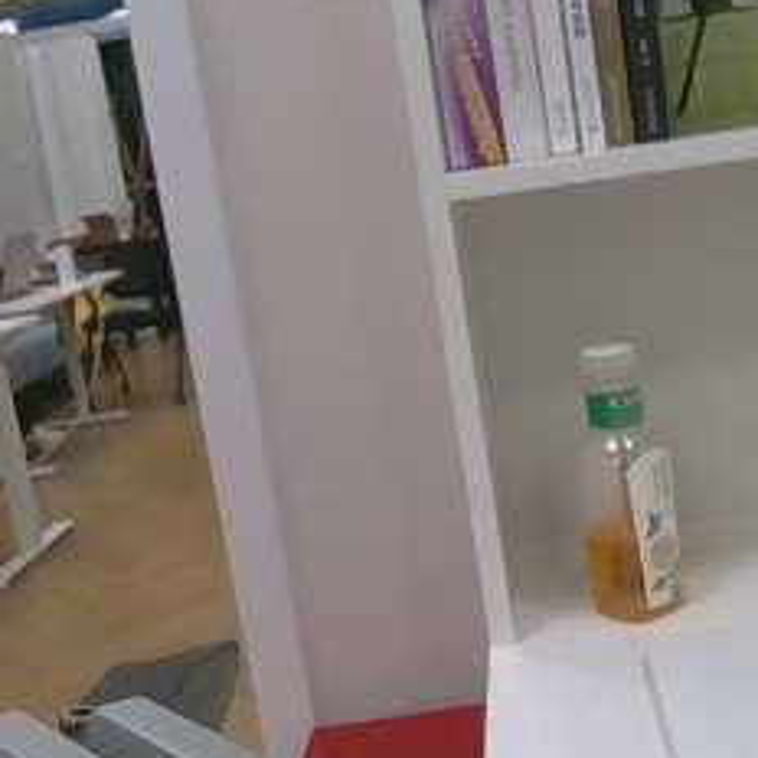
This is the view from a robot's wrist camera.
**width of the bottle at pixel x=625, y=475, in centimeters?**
It measures about 7 centimeters.

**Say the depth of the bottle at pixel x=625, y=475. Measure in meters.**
Looks like 0.93 meters.

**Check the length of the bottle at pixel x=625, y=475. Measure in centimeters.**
Probably 21 centimeters.

